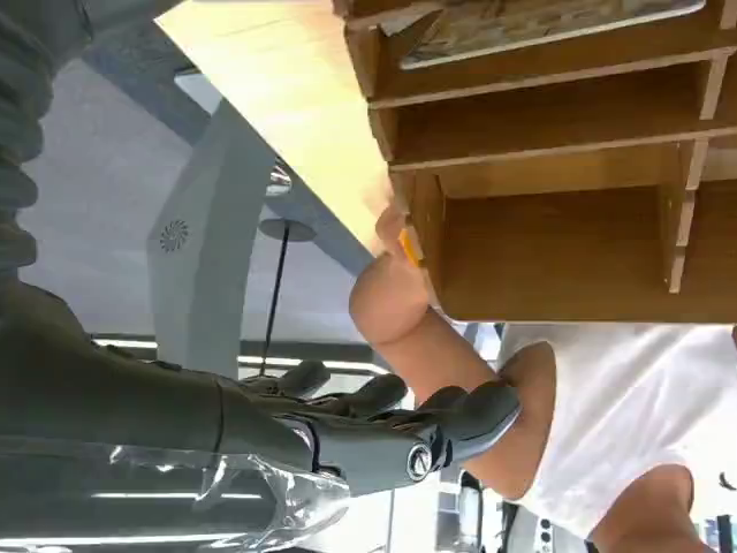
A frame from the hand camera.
[request] How far does the camera sit from point (483, 296)?
a) 0.41 m b) 0.13 m c) 0.23 m
[reply] c) 0.23 m
[request] Is point (584, 196) more than 0.5 m from where the picture was taken?
a) No b) Yes
[reply] a) No
[request] If I drew a straight line from point (668, 230) to point (413, 342), how long would it be?
a) 0.25 m b) 0.40 m
[reply] b) 0.40 m
[request] Estimate, in the real 3D scene, the distance from point (583, 172) to point (433, 378).
a) 2.17 m b) 0.41 m c) 1.24 m d) 0.71 m
[reply] b) 0.41 m
[request] How far is point (413, 342) from me, looking through this camera?
a) 0.57 m b) 0.41 m
[reply] a) 0.57 m
[request] Who's closer to the camera, point (668, 230) or point (433, 378)?
a) point (668, 230) b) point (433, 378)
[reply] a) point (668, 230)
[request] What distance separates point (426, 349) from the camera?
a) 0.28 m b) 0.58 m
[reply] b) 0.58 m
